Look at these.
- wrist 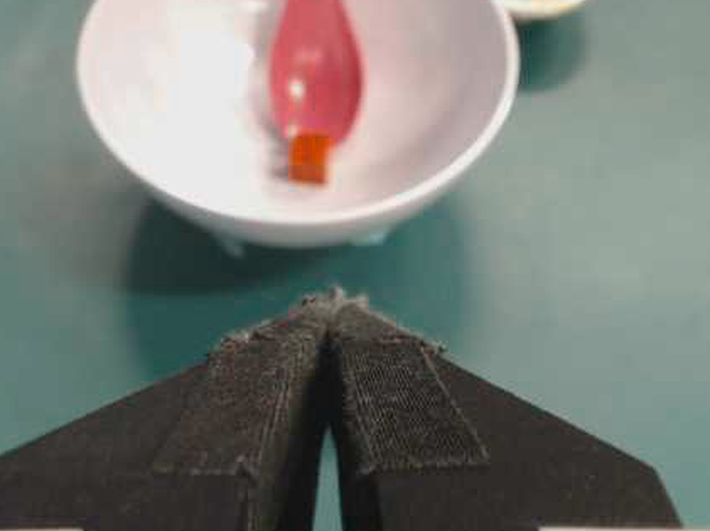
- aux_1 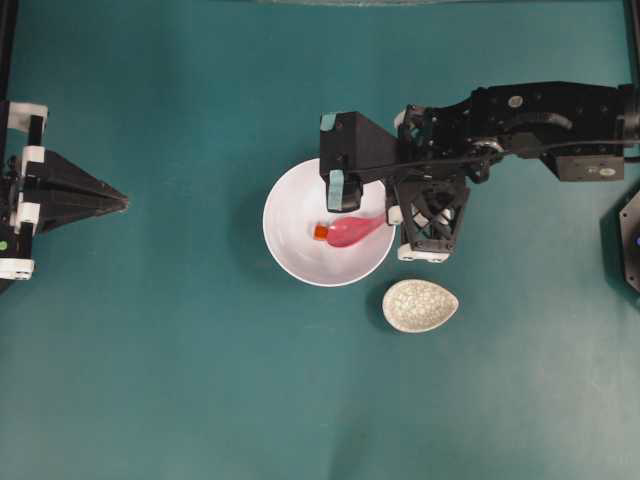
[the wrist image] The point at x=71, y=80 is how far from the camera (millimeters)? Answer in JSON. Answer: {"answer_mm": 396}
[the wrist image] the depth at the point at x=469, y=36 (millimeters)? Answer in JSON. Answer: {"answer_mm": 355}
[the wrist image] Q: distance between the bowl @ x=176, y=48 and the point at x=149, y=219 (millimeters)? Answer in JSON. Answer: {"answer_mm": 61}
